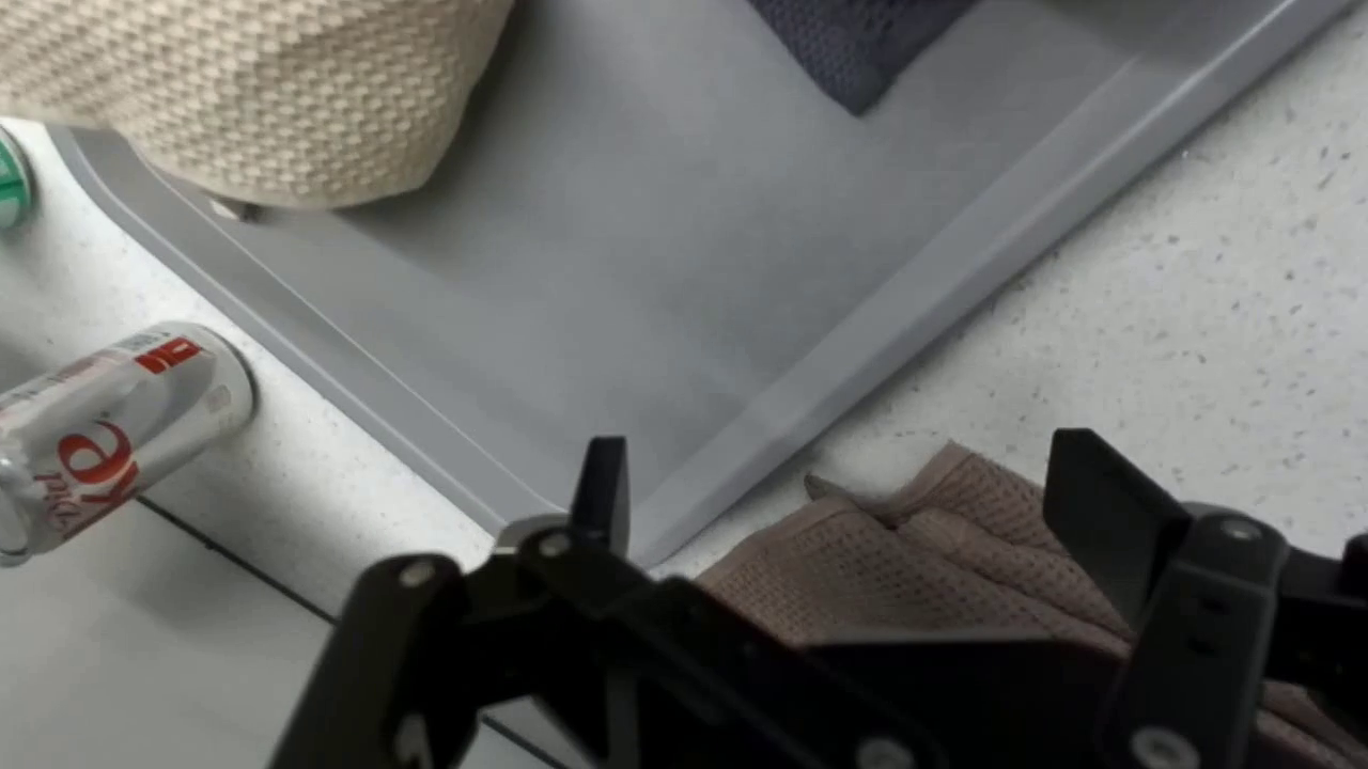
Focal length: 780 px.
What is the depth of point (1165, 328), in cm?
23.0
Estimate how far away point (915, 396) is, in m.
0.263
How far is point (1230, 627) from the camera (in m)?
0.084
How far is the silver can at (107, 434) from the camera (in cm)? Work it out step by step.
Actual size ≈ 5.6 cm
Opposite edges: (72, 363), (137, 493)
Size in the image = √((137 - 72)² + (493 - 363)²) = 145 px
Distance from the camera = focal length × actual size / size in the image = 780 × 5.6 / 145 = 30.1 cm
